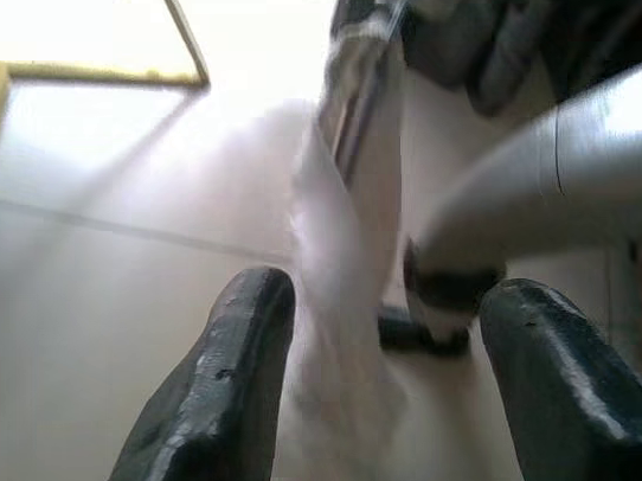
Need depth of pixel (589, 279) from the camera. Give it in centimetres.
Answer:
89.4 cm.
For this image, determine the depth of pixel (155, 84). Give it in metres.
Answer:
0.891 m.
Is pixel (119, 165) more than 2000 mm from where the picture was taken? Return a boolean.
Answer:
False
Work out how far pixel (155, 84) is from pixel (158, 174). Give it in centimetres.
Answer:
18.7 cm.
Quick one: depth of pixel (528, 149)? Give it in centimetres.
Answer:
32.5 cm.
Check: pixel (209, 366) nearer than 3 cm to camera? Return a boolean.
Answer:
False
